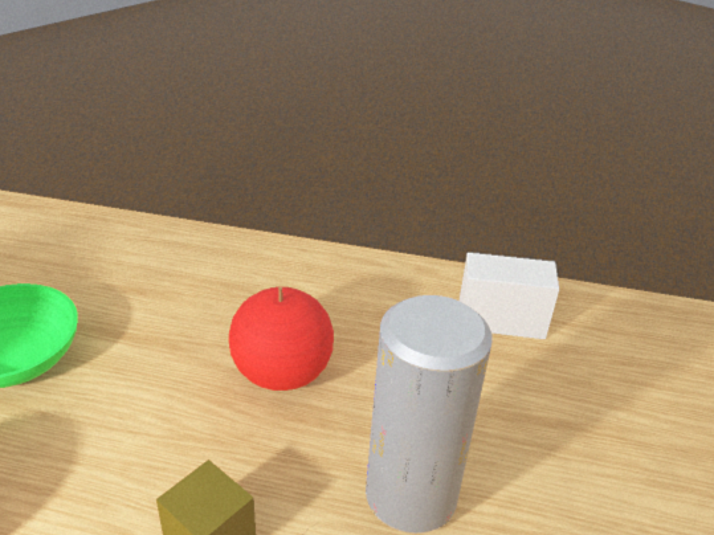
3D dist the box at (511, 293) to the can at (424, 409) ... 203 millimeters.
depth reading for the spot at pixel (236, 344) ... 463 millimeters.
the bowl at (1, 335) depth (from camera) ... 515 millimeters.
